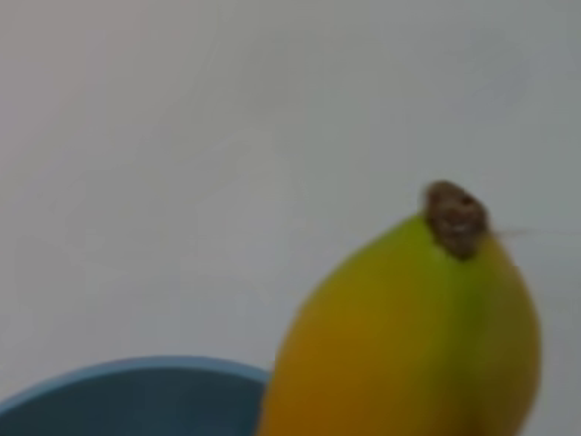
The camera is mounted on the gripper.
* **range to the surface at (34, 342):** 30.0 cm
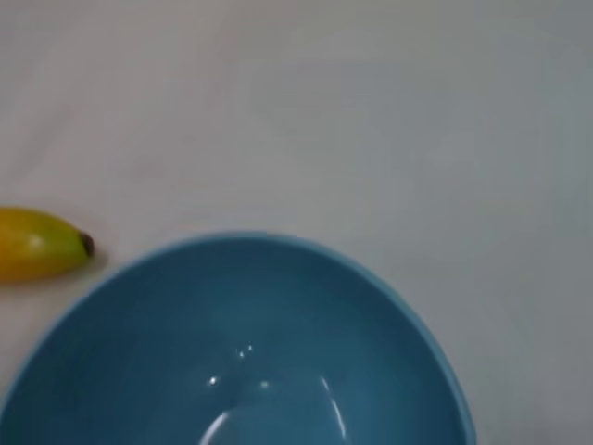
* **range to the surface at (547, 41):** 31.5 cm
